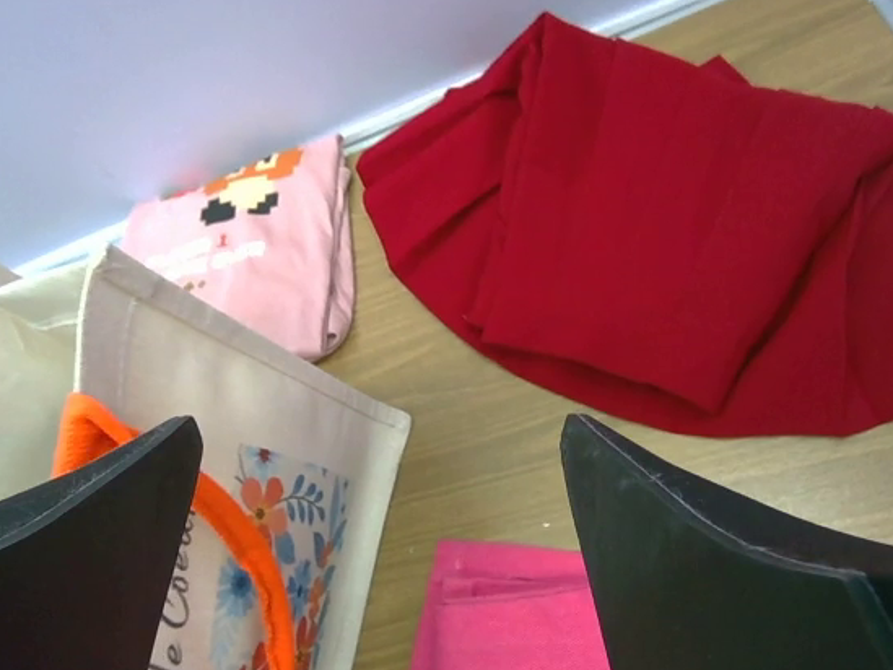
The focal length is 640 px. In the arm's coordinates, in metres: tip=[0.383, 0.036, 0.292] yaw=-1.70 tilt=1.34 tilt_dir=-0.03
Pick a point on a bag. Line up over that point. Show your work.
Bag: pixel (298, 448)
Spot straight below the gripper: (568, 560)
Gap right in the image ≈ -0.124 m
Gap up in the image ≈ 0.055 m
Image right, in the arm's axes = (cos(yaw), sin(yaw)) = (cos(-1.70), sin(-1.70)) = (-0.129, -0.992)
Image up, in the arm's axes = (-sin(yaw), cos(yaw)) = (0.992, -0.129)
Move = gap right * image right + gap up * image up = -0.124 * (-0.129, -0.992) + 0.055 * (0.992, -0.129) = (0.071, 0.116) m
Target = tip + move = (0.383, 0.036) + (0.071, 0.116) = (0.454, 0.152) m
Distance to move = sqrt(0.071^2 + 0.116^2) = 0.136 m
Lined up already (within 0.02 m)? 0.136 >= 0.02, so no
